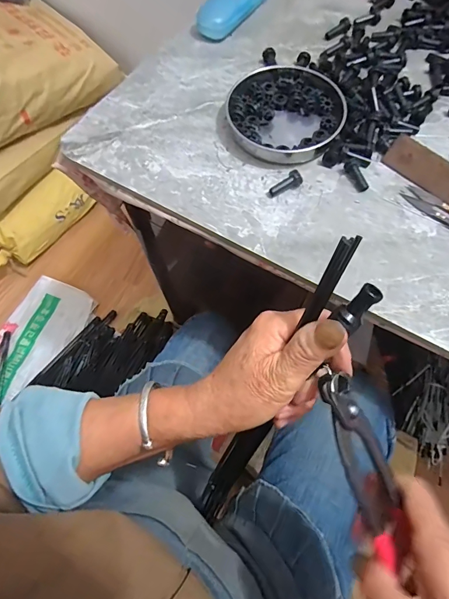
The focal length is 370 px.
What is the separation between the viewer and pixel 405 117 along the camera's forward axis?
17.87 inches

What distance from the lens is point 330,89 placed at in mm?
454

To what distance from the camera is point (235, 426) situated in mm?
249

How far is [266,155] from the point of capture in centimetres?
43.3

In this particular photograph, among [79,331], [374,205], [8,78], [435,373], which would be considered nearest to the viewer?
[374,205]

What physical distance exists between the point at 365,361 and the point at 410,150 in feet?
2.564

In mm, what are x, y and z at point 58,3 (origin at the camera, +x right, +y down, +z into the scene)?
(-551, -988, 1237)

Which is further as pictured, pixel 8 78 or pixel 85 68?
pixel 85 68

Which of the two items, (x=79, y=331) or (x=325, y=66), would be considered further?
(x=79, y=331)

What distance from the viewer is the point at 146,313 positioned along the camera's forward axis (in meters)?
1.149

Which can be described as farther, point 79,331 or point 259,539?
point 79,331

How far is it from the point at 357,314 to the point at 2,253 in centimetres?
126.1

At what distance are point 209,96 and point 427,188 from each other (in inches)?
11.80

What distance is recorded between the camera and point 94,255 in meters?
1.313

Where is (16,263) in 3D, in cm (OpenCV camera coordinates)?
(-69.3, -12.4, 127.2)

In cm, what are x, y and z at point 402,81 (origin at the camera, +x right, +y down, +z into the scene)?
(23.7, -29.0, 47.4)

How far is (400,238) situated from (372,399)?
0.694 ft

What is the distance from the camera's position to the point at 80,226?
1330 millimetres

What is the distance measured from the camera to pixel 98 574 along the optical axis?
0.218m

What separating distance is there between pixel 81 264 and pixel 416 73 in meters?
1.128

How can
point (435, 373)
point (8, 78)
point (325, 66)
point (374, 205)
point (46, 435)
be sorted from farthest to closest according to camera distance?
point (435, 373) → point (8, 78) → point (325, 66) → point (374, 205) → point (46, 435)

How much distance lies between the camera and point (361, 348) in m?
1.074

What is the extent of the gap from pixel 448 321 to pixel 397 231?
0.109m
